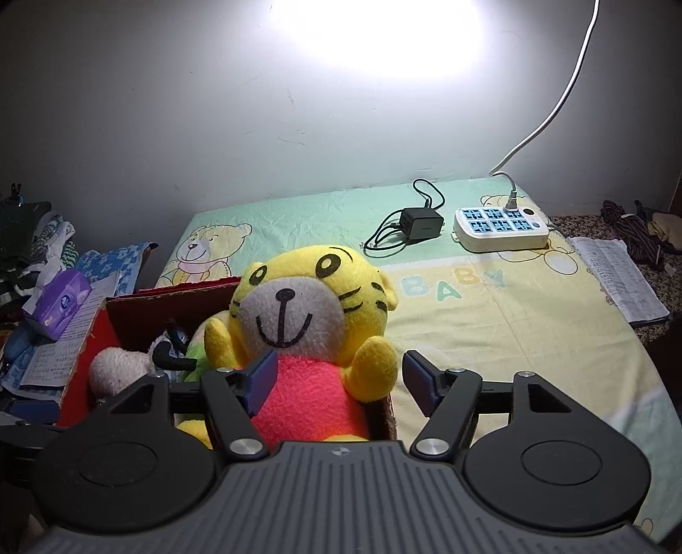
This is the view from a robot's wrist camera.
[request] Which of these is closer to the viewer: pixel x=356, y=148 or pixel x=346, y=90?
[a] pixel x=356, y=148 [b] pixel x=346, y=90
[reply] [b] pixel x=346, y=90
[request] What is the depth value of pixel x=292, y=197?
[a] 68.1 cm [b] 41.4 cm
[reply] [a] 68.1 cm
[request] distance pixel x=346, y=90 and pixel x=278, y=205
[a] 14.3 cm [b] 27.9 cm
[reply] [b] 27.9 cm
[request] Out of pixel x=113, y=266 and pixel x=304, y=425, which is closer in?
[a] pixel x=113, y=266 [b] pixel x=304, y=425
[reply] [b] pixel x=304, y=425
